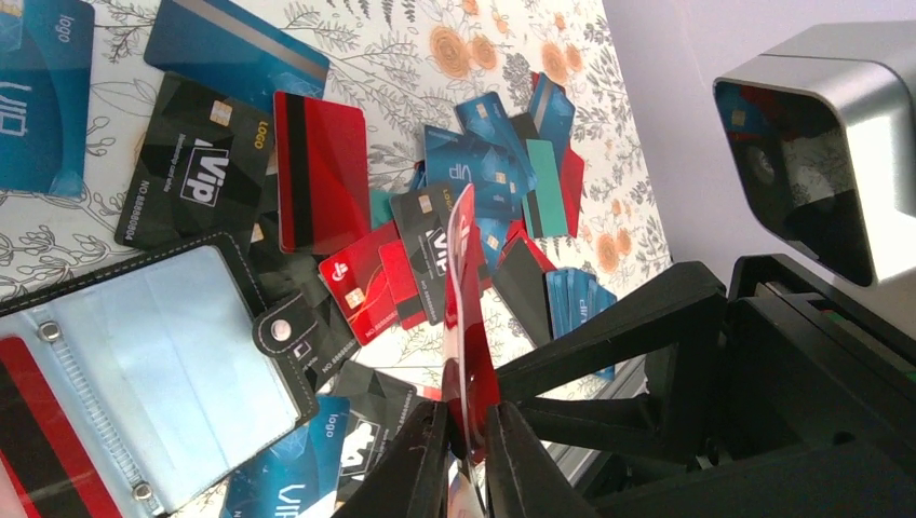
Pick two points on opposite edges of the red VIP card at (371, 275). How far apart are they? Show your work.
Physical span ≈ 5.2 cm
Opposite edges: (354, 243), (396, 319)
Apparent span = √((396 - 354)² + (319 - 243)²) = 87 px
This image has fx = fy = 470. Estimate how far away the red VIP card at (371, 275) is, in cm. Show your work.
Distance = focal length × physical span / apparent span = 470 × 5.2 / 87 = 28.1 cm
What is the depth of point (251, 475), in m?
0.22
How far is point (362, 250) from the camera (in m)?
0.27
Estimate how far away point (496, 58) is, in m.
0.39
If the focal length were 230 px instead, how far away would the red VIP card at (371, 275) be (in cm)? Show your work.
Distance = focal length × physical span / apparent span = 230 × 5.2 / 87 = 13.7 cm
